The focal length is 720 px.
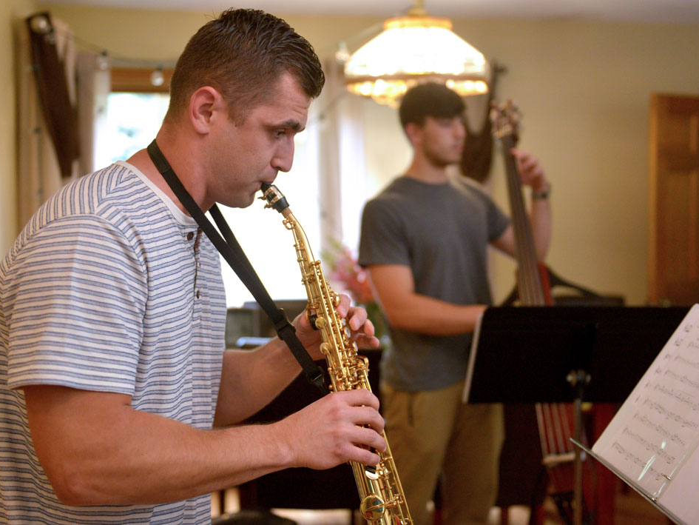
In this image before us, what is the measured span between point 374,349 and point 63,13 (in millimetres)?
3500

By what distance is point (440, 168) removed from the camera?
2669 millimetres

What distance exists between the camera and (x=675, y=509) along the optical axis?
1.16m

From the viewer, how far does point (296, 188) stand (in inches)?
205

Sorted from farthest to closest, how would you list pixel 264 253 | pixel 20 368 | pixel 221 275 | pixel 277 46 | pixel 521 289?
pixel 264 253 > pixel 521 289 > pixel 221 275 > pixel 277 46 > pixel 20 368

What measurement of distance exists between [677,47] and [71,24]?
4.49 meters

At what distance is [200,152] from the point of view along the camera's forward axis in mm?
1245

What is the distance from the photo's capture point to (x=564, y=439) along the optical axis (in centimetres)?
262

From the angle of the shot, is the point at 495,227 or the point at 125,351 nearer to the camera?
the point at 125,351

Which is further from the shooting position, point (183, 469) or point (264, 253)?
point (264, 253)

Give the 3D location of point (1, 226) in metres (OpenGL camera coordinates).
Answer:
(-1.67, 0.17, -3.46)

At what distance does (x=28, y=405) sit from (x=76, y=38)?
4.37m

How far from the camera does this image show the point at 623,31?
5.58 meters

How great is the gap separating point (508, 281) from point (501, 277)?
0.20ft

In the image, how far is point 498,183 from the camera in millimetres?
5418

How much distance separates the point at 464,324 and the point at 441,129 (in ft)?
2.38

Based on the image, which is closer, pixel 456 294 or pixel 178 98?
pixel 178 98

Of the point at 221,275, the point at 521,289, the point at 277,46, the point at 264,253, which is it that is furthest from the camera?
the point at 264,253

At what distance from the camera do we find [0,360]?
1.21 m

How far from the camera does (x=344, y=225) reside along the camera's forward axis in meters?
5.28

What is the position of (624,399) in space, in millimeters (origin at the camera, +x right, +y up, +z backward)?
(806, -401, -2132)

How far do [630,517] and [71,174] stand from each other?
3.71 metres

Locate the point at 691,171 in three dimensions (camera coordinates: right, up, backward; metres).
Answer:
(2.49, 0.66, -5.31)
